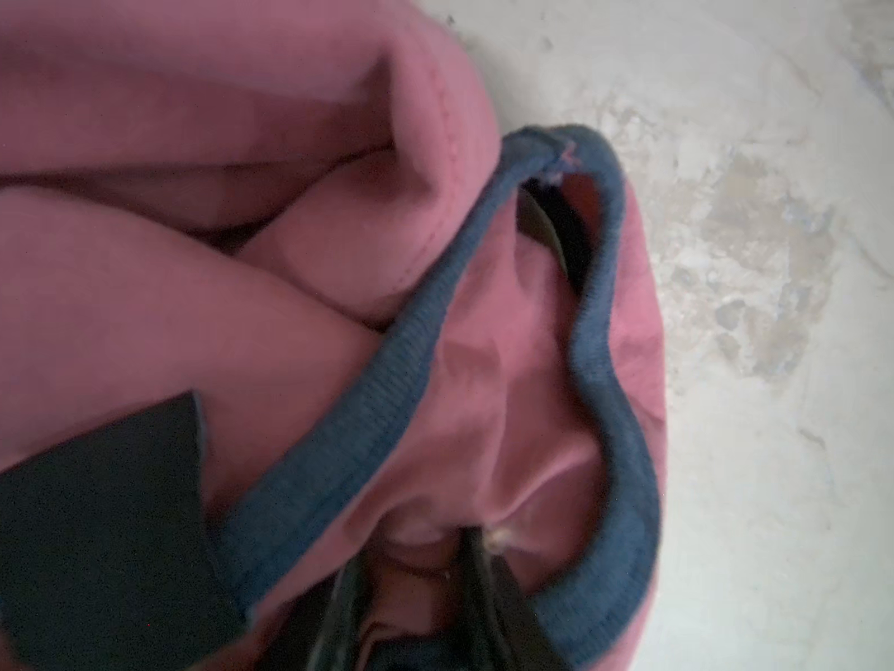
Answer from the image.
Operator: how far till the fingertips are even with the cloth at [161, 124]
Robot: 2.3 centimeters more.
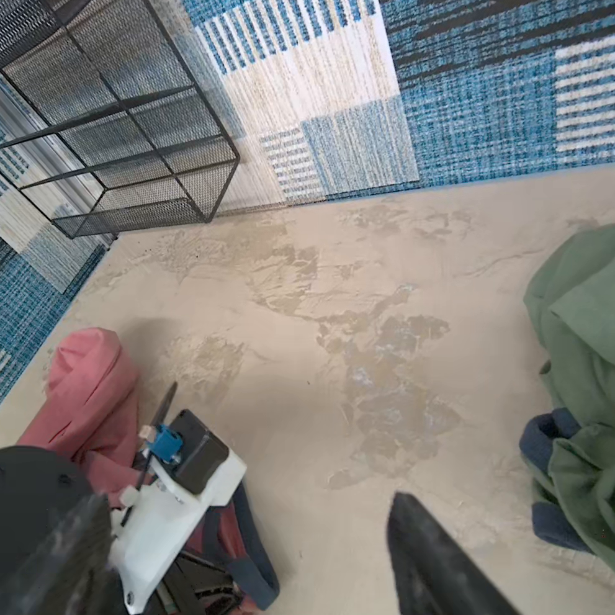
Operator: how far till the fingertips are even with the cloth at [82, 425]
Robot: 27.9 centimeters more.
